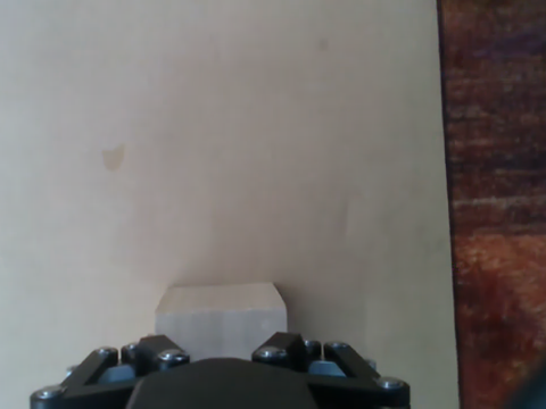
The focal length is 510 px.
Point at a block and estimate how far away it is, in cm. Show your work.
Location: (217, 318)
Opposite edges: (156, 325), (285, 319)
Span in pixels = √((285 − 156)² + (325 − 319)²) = 129 px
Real span ≈ 5.0 cm
Depth = focal length × real span / span in pixels = 510 × 5.0 / 129 = 19.8 cm
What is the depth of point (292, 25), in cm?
28.8
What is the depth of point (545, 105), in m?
0.300
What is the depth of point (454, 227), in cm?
29.9
